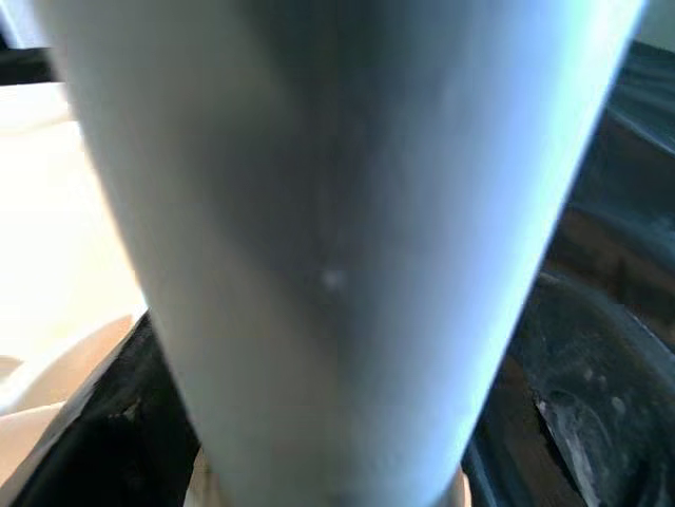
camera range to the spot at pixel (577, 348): 6.4 centimetres
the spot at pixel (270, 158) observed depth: 4.5 centimetres
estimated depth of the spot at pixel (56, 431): 5.7 centimetres
